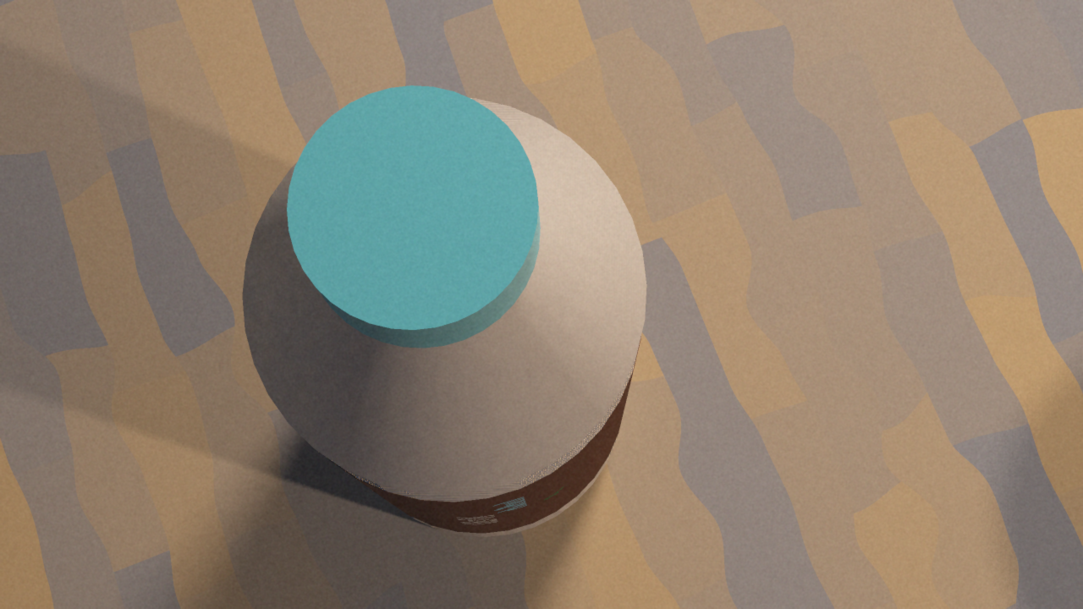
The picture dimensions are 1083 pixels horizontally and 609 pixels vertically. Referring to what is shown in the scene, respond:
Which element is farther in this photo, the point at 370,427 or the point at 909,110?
the point at 909,110

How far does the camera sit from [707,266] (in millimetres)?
368

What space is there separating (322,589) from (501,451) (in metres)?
0.131

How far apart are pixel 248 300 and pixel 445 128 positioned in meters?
0.059

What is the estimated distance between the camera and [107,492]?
1.182 ft

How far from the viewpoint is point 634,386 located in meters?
0.363

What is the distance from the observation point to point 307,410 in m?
0.240

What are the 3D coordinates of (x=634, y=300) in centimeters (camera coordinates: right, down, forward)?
(1.4, -0.1, 24.5)

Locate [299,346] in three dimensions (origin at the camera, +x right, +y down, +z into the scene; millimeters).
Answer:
(-33, 6, 232)

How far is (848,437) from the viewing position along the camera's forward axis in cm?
36.0

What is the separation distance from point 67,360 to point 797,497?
0.161 metres

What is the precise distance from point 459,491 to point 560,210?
0.148 feet

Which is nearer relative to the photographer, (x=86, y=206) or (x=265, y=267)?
(x=265, y=267)

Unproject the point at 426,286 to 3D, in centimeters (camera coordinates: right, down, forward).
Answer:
(-1.4, -0.2, 19.8)

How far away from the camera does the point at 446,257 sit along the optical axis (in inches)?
7.81

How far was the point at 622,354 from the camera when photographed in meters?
0.244

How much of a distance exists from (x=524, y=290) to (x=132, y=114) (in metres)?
0.187

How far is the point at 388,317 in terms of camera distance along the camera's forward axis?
197 millimetres

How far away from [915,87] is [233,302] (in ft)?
0.520

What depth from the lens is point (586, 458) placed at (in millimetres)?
282

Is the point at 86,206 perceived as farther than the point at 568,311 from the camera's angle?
Yes
